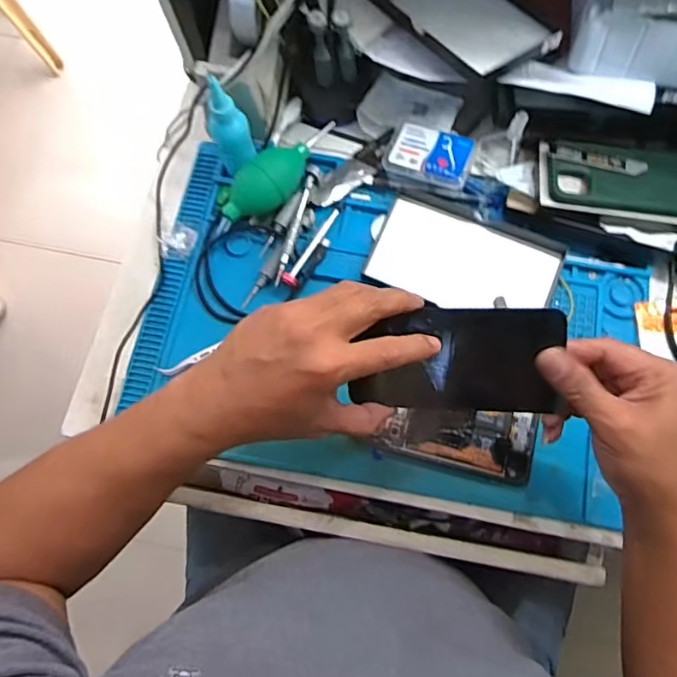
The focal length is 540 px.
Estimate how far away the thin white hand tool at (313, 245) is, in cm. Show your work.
Opposite edges: (340, 209), (282, 284)
Physical size parallel to the image plane: about 9.2 cm
Apparent size = sqrt((340 - 282)^2 + (284 - 209)^2) = 95 px
Distance from the camera = focal length * physical size / apparent size = 540 * 9.2 / 95 = 52.3 cm
